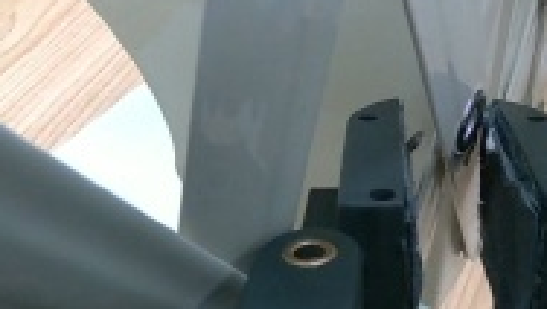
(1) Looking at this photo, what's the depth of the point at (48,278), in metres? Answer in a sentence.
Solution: Relative to the camera, the point at (48,278) sits at a depth of 0.066 m.
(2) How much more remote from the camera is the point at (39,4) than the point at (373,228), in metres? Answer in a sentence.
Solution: The distance from the camera to the point at (39,4) exceeds that to the point at (373,228) by 0.218 m.
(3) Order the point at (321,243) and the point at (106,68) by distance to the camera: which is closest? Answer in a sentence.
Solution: Weighing the point at (321,243) against the point at (106,68) for camera distance, the nearer is the point at (321,243).
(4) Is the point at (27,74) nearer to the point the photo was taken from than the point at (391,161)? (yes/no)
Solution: No
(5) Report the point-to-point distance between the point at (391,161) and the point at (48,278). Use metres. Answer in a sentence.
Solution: The segment joining the point at (391,161) and the point at (48,278) has a length of 0.045 m.
